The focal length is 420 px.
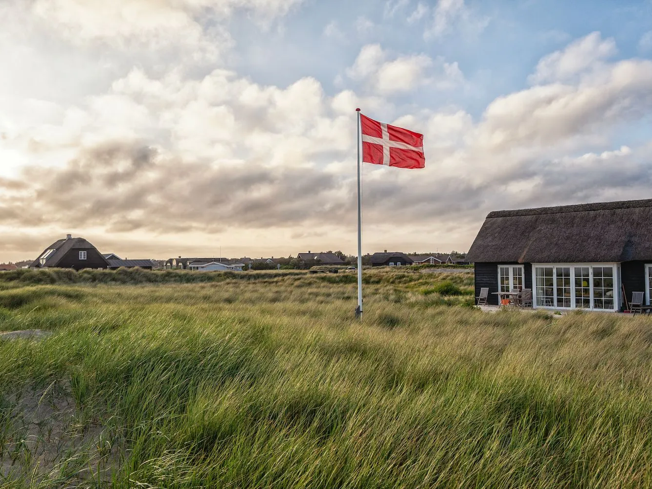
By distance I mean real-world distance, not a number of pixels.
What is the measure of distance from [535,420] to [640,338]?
21.1 ft

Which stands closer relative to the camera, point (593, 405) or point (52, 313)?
point (593, 405)

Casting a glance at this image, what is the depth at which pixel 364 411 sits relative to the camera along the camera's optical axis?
11.3ft

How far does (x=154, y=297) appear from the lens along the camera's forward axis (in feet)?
60.4

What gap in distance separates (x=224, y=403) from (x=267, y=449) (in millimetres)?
644

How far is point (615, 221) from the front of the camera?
1737 centimetres

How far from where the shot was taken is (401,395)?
380 centimetres

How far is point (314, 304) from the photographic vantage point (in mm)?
14758

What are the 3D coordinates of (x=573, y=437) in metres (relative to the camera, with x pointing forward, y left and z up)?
(3.37, -1.99, -1.55)

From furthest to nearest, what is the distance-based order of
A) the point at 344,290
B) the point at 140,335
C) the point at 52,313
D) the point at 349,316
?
the point at 344,290, the point at 349,316, the point at 52,313, the point at 140,335

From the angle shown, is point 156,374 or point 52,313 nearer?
point 156,374

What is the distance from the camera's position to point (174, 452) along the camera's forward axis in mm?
2739

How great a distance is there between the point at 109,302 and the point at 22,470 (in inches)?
510

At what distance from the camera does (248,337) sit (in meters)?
6.27

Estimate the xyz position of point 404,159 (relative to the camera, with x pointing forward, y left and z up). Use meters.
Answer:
(12.13, -2.26, 2.44)

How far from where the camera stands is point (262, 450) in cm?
270

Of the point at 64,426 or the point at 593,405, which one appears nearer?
the point at 64,426

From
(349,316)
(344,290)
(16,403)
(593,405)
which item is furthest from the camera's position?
(344,290)

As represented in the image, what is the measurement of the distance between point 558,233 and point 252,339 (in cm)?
1662

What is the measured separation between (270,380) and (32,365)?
2.23 metres

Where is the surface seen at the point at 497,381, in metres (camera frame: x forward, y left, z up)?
(4.44, -1.80, -1.44)

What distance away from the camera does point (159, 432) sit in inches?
112

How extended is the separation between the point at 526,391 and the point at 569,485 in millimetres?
1449
